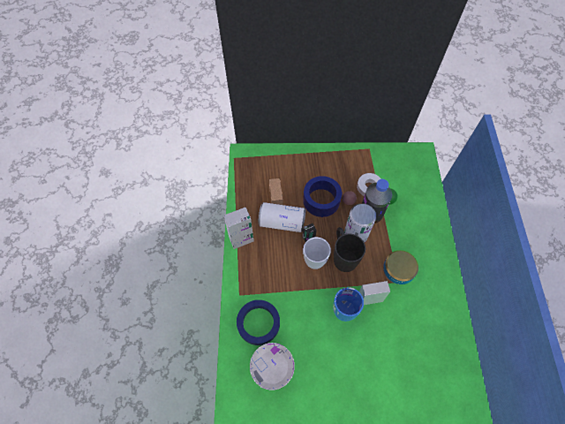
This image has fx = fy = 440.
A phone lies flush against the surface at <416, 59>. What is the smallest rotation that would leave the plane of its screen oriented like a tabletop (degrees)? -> 90 deg
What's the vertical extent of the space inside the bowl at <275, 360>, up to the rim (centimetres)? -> 2.2 cm
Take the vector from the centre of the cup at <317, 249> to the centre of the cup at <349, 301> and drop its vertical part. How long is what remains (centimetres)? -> 15.4 cm
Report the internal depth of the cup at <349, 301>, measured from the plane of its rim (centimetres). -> 7.7 cm
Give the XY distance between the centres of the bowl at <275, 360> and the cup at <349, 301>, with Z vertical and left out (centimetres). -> 22.7 cm
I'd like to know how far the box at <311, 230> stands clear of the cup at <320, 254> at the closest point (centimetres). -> 1.7 cm
